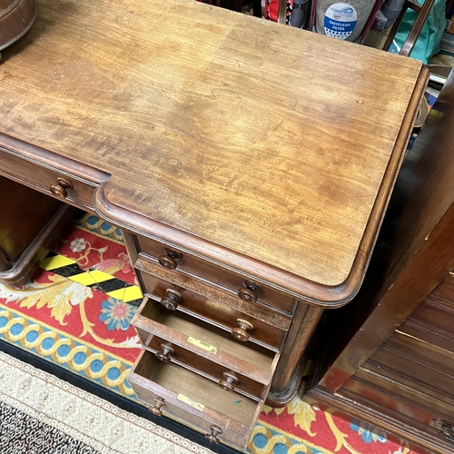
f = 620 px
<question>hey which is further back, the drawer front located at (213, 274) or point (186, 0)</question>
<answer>Point (186, 0).</answer>
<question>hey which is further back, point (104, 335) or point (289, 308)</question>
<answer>Point (104, 335).</answer>
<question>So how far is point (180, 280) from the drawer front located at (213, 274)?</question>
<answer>0.10 m.</answer>
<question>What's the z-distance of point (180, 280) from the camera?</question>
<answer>1.37 m.</answer>
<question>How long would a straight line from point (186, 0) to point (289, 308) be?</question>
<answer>0.81 m.</answer>
